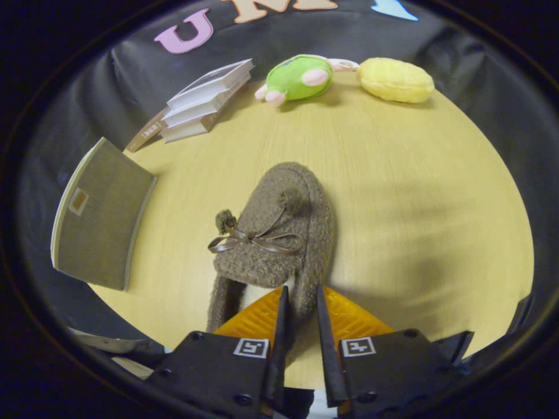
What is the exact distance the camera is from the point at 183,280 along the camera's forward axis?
0.757 ft

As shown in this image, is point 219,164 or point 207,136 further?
point 207,136

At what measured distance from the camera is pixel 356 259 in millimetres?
183

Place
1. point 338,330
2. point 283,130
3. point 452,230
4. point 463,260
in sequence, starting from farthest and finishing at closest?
point 283,130, point 452,230, point 463,260, point 338,330

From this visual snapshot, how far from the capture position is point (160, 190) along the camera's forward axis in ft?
1.125

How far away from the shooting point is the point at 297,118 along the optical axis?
1.052 ft

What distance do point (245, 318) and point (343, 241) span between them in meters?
0.140

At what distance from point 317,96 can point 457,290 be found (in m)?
0.466

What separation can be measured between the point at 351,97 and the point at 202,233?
0.409 meters

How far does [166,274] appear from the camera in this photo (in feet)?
0.799

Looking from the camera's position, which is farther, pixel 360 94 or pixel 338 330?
pixel 360 94

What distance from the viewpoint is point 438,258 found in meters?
0.151

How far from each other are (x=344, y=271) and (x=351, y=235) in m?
0.046

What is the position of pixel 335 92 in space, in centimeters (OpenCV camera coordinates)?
(11.4, -30.9, 34.2)

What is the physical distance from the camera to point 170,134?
395mm

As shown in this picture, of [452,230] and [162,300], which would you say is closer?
[452,230]

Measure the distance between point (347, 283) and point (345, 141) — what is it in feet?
0.755

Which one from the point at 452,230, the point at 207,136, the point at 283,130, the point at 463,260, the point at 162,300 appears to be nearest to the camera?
the point at 463,260

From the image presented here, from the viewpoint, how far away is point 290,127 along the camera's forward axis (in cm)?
31.2

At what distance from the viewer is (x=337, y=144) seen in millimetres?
266

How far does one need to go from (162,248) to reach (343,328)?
297 millimetres

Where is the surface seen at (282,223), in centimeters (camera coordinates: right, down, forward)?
(0.3, 1.3, 16.2)

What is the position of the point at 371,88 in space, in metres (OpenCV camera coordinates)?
(0.169, -0.281, 0.273)
